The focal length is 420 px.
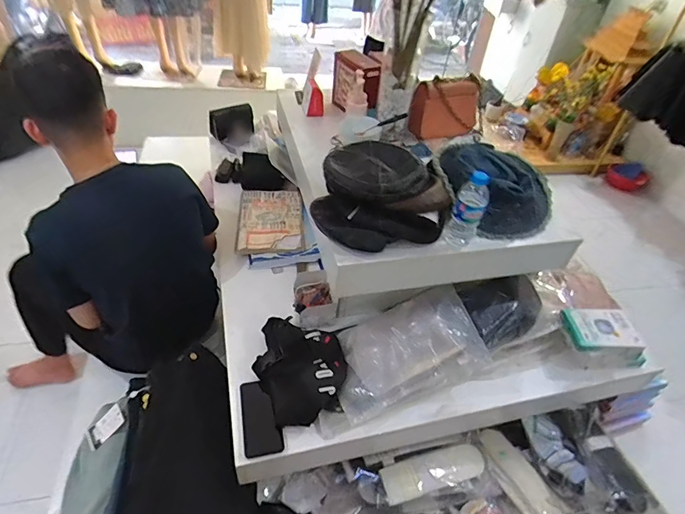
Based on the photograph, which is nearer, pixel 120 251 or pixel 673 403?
pixel 120 251

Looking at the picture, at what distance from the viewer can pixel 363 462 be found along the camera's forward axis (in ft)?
3.404

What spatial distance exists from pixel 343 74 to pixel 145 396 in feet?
3.422

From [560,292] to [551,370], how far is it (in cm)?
23.4

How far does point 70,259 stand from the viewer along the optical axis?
992 millimetres

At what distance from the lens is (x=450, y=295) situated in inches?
40.50

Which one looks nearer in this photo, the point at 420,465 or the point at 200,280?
the point at 420,465

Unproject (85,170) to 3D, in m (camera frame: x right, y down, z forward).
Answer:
(-0.617, -0.208, 1.014)

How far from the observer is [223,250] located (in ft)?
4.175

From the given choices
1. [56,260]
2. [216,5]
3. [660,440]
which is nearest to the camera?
[56,260]

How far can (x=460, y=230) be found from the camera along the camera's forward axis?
919mm

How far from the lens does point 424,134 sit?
1325mm

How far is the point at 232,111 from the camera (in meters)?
1.686

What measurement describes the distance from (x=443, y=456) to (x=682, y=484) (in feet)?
3.375

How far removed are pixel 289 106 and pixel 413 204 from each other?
2.259ft

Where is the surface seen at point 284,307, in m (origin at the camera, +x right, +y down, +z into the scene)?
(-0.152, 0.133, 1.115)

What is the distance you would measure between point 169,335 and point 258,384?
30.4 cm

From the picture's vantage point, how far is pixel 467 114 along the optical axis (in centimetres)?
128.6

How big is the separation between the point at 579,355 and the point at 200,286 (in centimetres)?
100.6

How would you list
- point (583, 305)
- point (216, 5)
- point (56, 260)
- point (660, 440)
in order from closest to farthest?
point (56, 260) < point (583, 305) < point (660, 440) < point (216, 5)

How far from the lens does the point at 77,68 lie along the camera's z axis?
0.957m

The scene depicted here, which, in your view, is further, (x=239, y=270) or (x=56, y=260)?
(x=239, y=270)

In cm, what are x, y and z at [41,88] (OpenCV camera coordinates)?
(-66.6, -37.2, 93.5)
